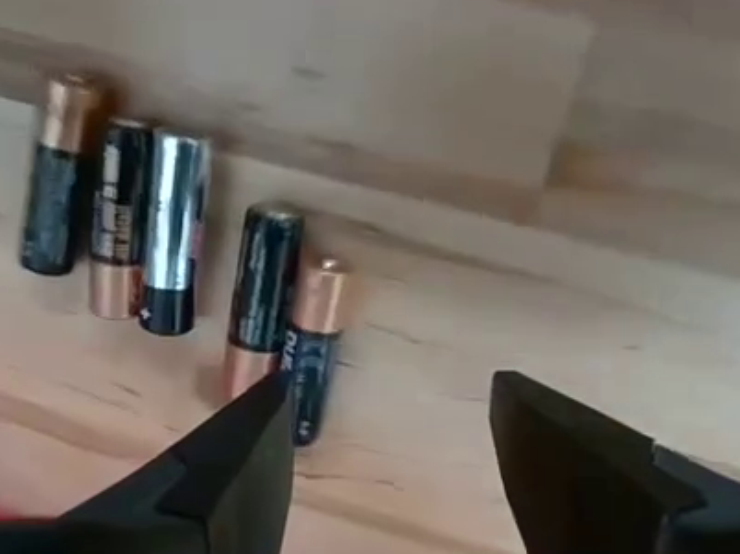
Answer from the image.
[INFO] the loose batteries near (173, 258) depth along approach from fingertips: 4.0 cm
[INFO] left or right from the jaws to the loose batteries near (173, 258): left
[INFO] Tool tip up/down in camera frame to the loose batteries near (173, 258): up
